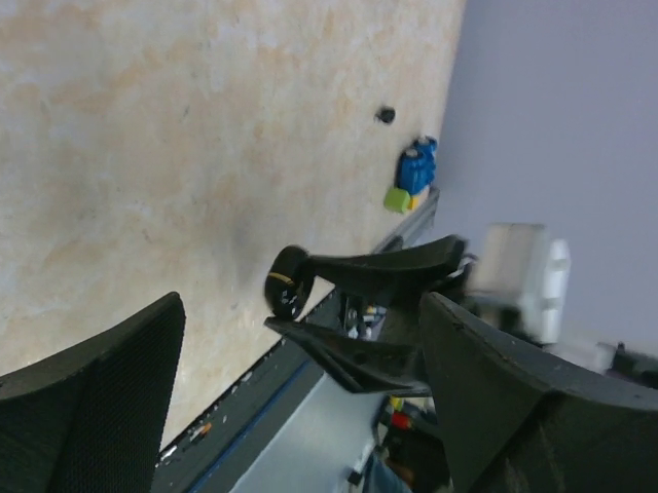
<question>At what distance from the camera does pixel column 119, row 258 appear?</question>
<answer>0.227 m</answer>
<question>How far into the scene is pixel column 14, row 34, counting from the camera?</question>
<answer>0.153 m</answer>
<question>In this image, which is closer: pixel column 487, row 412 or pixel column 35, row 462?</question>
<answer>Pixel column 35, row 462</answer>
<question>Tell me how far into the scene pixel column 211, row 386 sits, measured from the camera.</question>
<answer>0.343 m</answer>
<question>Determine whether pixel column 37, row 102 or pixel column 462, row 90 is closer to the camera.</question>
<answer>Pixel column 37, row 102</answer>
